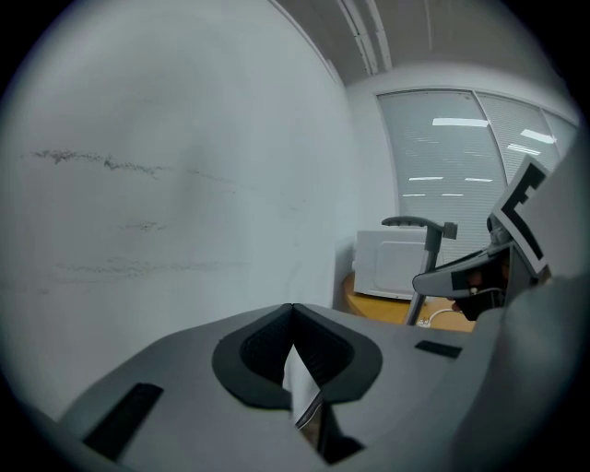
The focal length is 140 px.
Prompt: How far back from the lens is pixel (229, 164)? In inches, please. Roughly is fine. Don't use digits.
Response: six inches

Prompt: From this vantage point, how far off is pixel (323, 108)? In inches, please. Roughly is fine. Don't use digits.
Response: eighteen inches

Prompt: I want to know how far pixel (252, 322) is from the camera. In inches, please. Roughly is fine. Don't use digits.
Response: three inches

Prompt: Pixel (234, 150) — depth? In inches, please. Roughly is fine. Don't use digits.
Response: seven inches

